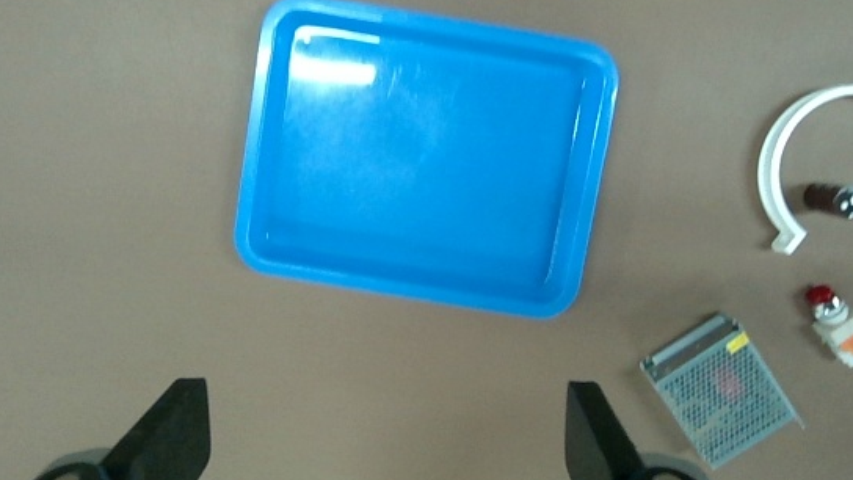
narrower than 60 cm, the blue tray?
(A) No (B) Yes
(B)
distance from camera to the blue tray?
(A) 59.9 cm (B) 29.4 cm (C) 121.9 cm (D) 14.5 cm
(A)
Estimate the camera's range to the white curved clip.
(A) 14.0 cm (B) 58.8 cm (C) 28.7 cm
(B)
